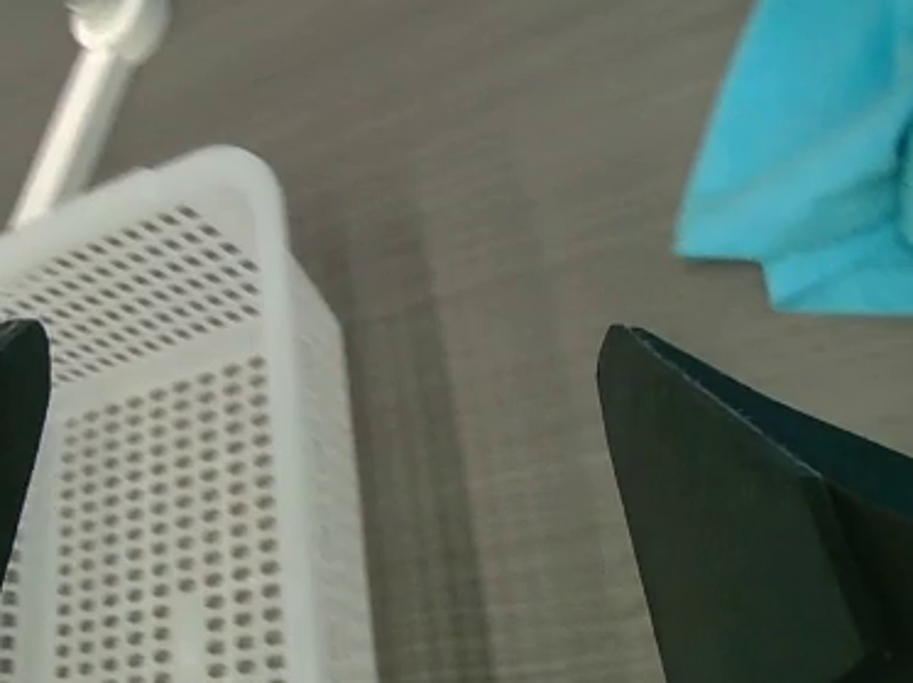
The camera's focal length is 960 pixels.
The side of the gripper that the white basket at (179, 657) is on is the left.
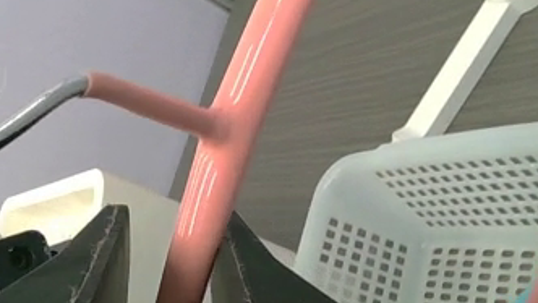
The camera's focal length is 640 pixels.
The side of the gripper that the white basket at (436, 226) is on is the right.
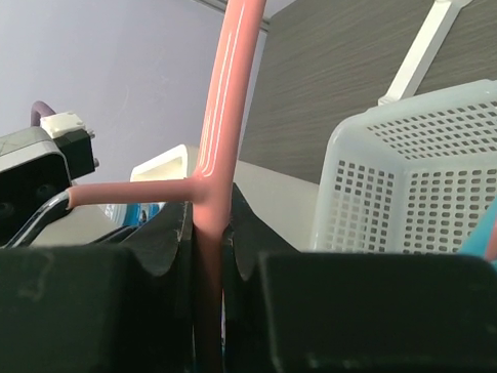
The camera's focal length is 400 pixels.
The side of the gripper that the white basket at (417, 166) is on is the right.
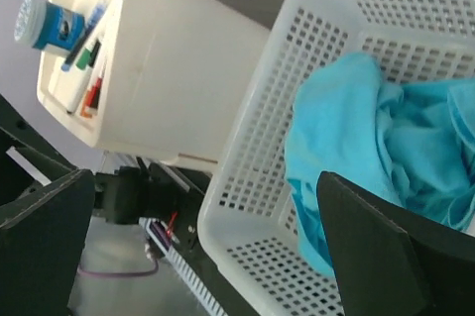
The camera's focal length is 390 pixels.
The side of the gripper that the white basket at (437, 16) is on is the right.
